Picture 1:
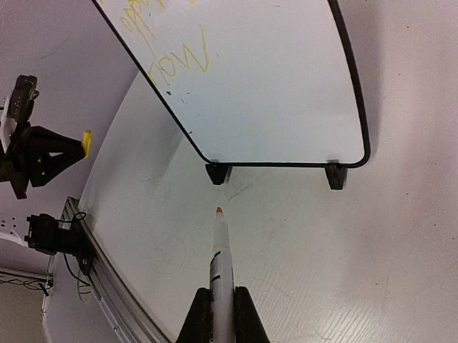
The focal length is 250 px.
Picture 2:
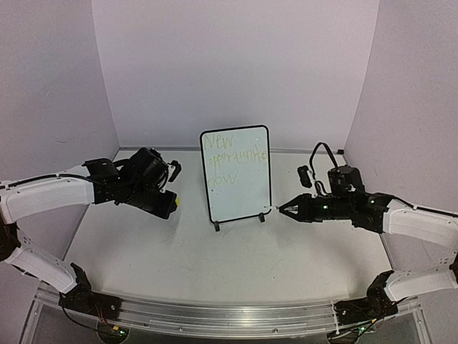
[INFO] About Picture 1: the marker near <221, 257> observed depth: 10.2 cm
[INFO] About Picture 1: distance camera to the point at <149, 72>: 24.9 cm
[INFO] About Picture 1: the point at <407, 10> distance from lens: 23.0 cm
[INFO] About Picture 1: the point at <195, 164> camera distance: 38.9 cm
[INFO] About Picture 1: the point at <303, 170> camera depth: 27.4 cm
